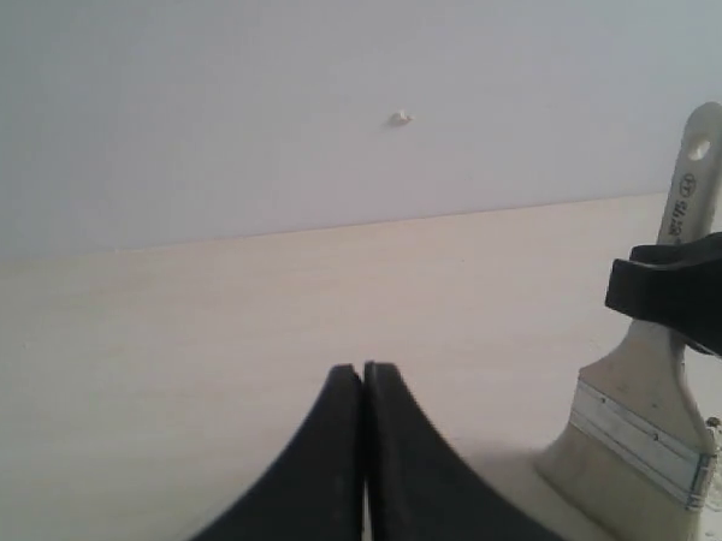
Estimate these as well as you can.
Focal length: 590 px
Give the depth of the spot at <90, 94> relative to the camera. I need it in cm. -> Approx. 61.0 centimeters
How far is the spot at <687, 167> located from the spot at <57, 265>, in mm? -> Approx. 648 millimeters
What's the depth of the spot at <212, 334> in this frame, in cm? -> Approx. 53.2 centimeters
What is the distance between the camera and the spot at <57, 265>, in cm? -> Approx. 68.0 centimeters
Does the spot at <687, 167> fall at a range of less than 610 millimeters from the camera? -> Yes
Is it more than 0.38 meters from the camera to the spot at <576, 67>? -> Yes
